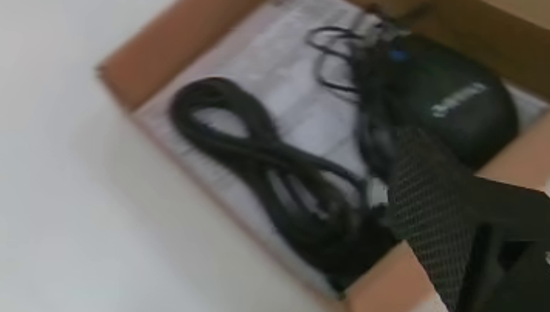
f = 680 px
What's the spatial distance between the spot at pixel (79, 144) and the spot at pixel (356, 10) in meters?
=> 0.217
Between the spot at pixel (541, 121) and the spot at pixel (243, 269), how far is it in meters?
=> 0.173
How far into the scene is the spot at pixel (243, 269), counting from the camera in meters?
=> 0.399
